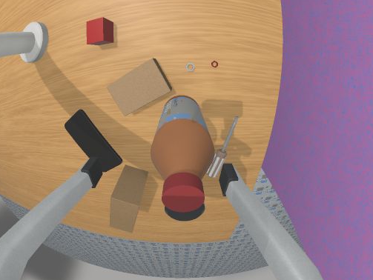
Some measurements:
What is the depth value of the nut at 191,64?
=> Around 22.6 centimeters
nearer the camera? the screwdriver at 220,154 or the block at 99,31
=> The block
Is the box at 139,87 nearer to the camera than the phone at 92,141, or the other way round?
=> The box
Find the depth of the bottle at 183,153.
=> Around 12.2 centimeters
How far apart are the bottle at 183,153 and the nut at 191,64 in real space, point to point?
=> Around 16.6 centimeters
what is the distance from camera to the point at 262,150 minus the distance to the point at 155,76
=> Around 10.6 centimeters
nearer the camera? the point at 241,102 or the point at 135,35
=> The point at 135,35
